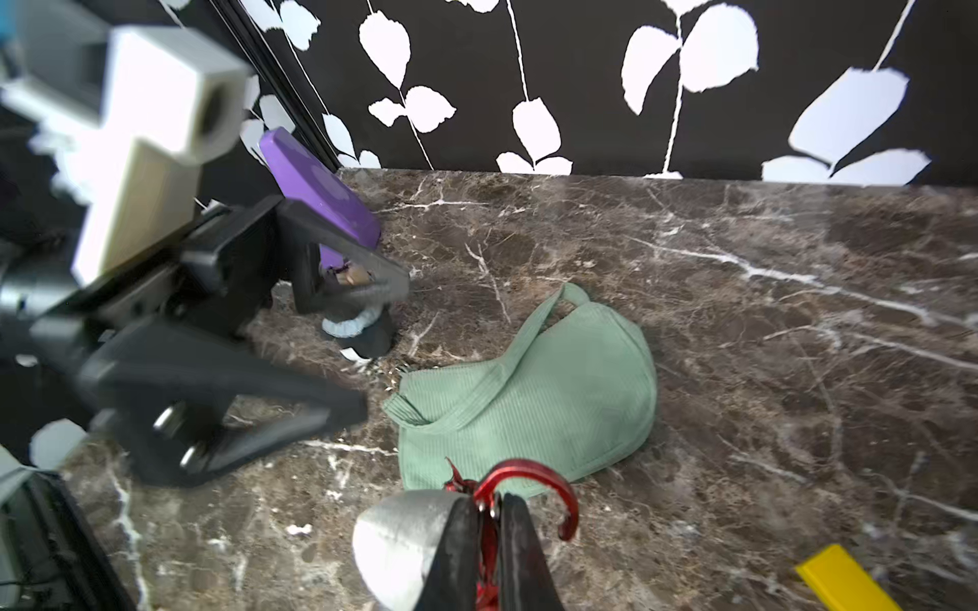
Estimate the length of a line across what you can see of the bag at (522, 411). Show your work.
Real span ≈ 25.8 cm
Opposite edges: (402, 479), (645, 342)
Span in the image = √((645 − 402)² + (479 − 342)²) = 279 px
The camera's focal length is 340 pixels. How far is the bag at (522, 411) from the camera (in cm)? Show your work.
Distance from the camera = focal length × real span / span in the image = 340 × 25.8 / 279 = 31.4 cm
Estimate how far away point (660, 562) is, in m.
0.26
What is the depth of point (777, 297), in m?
0.34
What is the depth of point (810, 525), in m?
0.25
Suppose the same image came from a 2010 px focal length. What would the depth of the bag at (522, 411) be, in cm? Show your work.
Distance from the camera = focal length × real span / span in the image = 2010 × 25.8 / 279 = 185.9 cm
